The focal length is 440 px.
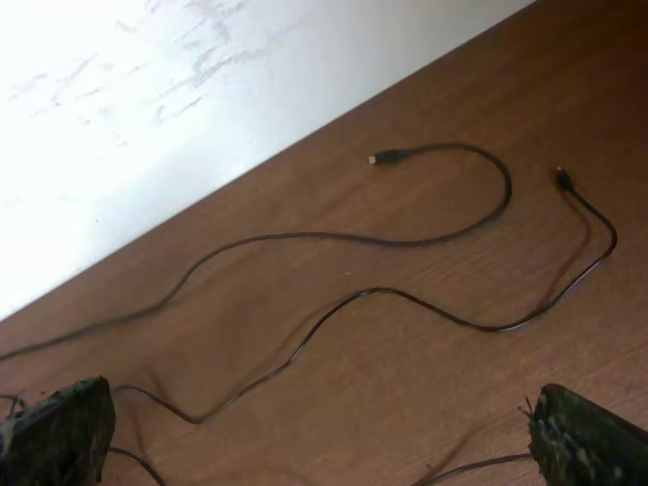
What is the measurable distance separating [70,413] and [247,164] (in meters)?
0.45

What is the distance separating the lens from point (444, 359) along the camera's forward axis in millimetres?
355

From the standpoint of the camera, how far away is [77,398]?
0.08m

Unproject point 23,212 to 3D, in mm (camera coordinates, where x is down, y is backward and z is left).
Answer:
(-30, -438, 301)

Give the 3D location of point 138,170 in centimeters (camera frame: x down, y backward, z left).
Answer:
(-7.5, -45.6, 19.3)

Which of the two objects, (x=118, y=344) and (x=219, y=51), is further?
(x=118, y=344)

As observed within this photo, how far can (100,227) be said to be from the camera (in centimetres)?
49.3

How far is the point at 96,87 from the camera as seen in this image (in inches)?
14.66

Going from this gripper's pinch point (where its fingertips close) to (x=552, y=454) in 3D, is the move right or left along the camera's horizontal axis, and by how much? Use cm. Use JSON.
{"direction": "right", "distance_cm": 4.5}

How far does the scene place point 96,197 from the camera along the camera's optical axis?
461mm

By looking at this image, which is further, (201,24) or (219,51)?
(219,51)

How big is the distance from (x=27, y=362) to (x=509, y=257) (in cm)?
52.2

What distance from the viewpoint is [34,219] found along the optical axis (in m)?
0.45

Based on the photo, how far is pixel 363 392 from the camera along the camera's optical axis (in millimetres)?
365

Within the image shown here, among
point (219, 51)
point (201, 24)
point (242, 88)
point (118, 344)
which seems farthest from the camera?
point (118, 344)

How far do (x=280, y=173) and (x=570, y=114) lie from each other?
30.2cm

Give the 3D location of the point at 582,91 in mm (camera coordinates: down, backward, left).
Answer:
(-149, -424, -254)

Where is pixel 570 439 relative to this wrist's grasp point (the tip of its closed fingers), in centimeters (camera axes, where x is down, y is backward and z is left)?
(0.2, 1.4, -4.5)

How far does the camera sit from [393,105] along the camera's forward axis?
49.0cm

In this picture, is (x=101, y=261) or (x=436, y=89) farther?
(x=101, y=261)

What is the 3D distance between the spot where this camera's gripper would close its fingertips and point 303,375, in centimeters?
30.4

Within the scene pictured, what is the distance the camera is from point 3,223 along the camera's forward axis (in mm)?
438

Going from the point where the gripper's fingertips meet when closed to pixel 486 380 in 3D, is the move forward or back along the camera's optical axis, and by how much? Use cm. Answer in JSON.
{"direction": "forward", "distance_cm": 24.4}

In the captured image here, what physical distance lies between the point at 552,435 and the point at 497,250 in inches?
12.42

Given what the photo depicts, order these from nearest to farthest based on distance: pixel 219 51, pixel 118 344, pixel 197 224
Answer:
pixel 219 51 < pixel 118 344 < pixel 197 224

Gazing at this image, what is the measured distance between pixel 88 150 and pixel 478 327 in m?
0.39

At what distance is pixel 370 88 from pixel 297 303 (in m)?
0.26
